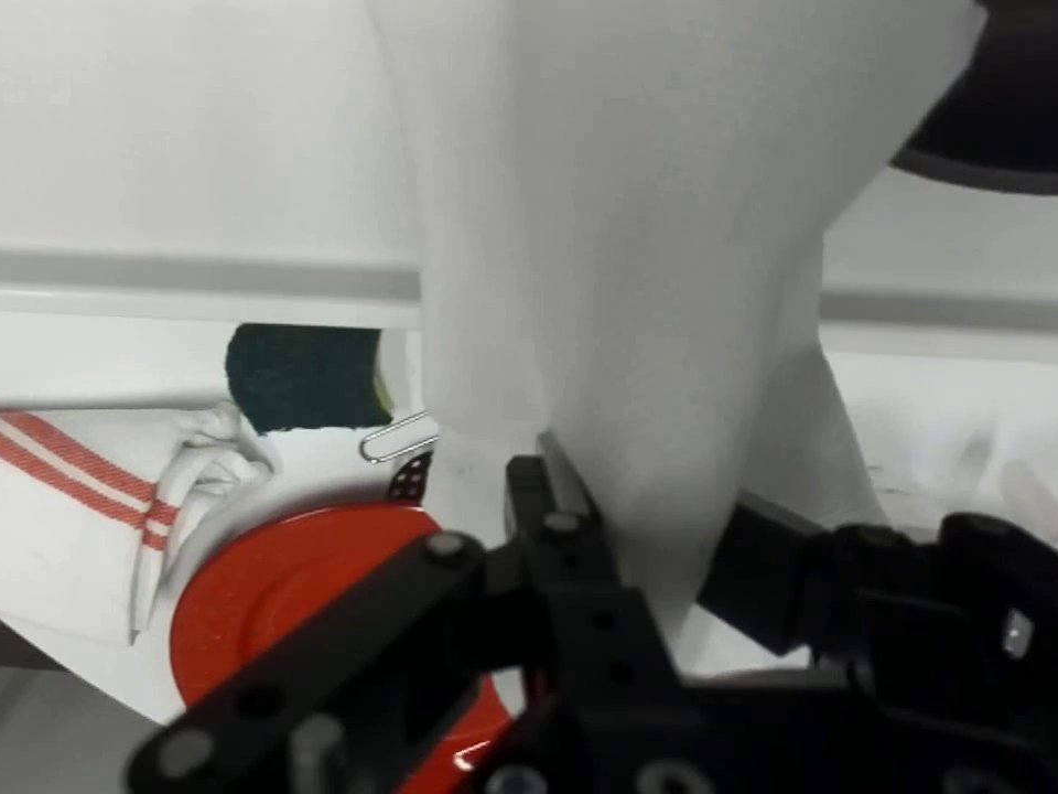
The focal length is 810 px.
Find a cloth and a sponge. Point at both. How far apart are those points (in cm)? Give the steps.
Cloth: pixel (23, 513), depth ≈ 37.9 cm
Sponge: pixel (304, 376), depth ≈ 35.4 cm
Gap across the image ≈ 15.0 cm
Depth gap = 37.9 - 35.4 = 2.5 cm
Distance = √(gap across the image² + depth gap²) = √(15.0² + 2.5²) = 15.2 cm
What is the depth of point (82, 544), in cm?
38.4
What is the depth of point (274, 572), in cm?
41.1
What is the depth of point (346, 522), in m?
0.391
